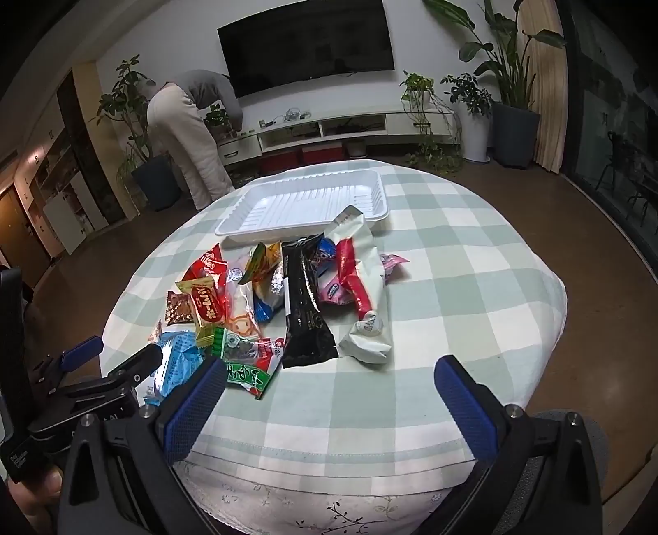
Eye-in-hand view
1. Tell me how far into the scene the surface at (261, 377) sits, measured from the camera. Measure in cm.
The surface at (261, 377) sits about 20.0 cm away.
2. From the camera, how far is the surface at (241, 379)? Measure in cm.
It's 19.9 cm away.
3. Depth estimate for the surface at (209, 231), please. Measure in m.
Roughly 0.444 m from the viewpoint.
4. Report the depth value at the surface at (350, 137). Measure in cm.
About 173.6 cm.
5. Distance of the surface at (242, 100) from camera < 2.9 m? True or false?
True.
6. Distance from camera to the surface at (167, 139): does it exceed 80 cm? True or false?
True.
